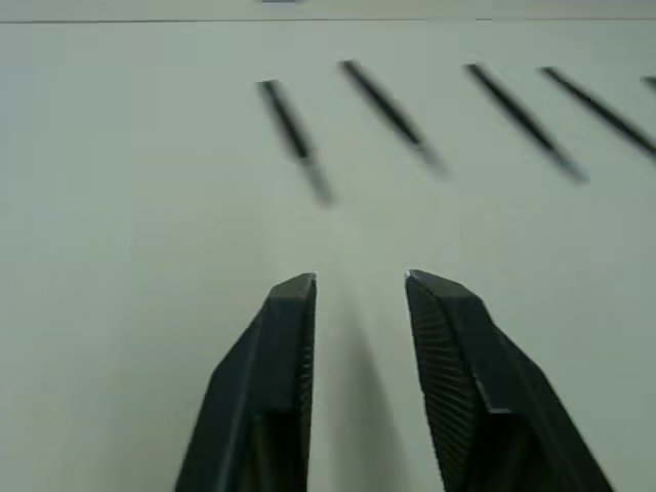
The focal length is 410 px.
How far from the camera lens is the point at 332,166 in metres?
0.176

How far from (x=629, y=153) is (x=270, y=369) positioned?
224mm

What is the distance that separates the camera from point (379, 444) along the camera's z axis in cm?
10.3

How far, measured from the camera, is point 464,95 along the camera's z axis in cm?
22.4

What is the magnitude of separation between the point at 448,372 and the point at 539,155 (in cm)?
16.5

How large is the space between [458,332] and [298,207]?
102 millimetres

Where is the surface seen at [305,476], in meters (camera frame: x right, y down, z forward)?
(-0.004, 0.041, 0.071)

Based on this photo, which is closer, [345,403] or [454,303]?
[454,303]

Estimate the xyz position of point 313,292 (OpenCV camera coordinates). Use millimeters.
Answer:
(-3, 11, 91)

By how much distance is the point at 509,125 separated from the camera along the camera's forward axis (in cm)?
21.0

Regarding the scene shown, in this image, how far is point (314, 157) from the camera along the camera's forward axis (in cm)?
17.9

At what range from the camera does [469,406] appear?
2.39 inches

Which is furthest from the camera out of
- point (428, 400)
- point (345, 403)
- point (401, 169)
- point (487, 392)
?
point (401, 169)

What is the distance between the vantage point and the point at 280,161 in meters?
0.176

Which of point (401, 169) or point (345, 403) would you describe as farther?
point (401, 169)

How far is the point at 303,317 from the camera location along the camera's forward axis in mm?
72

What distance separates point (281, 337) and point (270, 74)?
0.624ft

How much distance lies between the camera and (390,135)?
194 millimetres

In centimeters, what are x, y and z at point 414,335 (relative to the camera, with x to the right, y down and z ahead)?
(2.0, 2.1, 9.5)

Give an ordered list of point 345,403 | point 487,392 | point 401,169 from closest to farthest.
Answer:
point 487,392 < point 345,403 < point 401,169

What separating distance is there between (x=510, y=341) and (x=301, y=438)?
3.7cm

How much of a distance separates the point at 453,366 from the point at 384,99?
176mm

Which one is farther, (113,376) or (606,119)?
(606,119)
